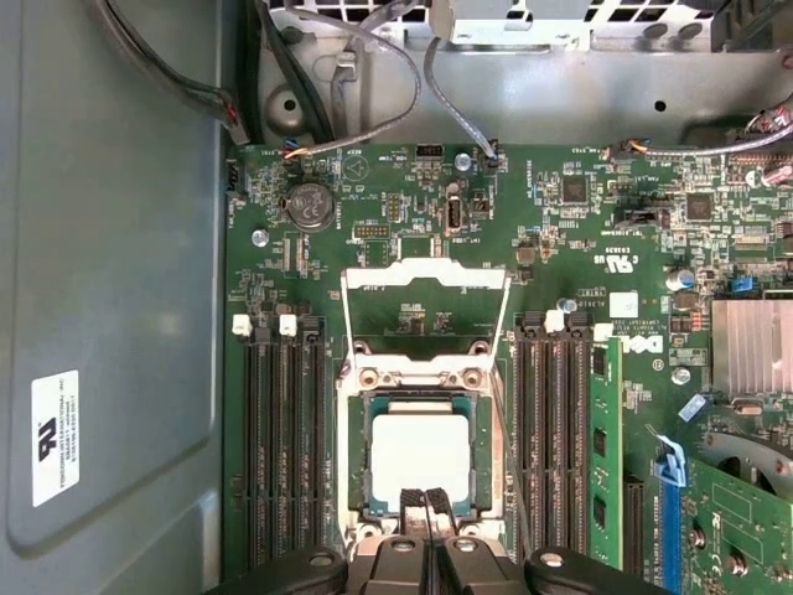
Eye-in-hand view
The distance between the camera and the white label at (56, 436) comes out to 11.9 centimetres.
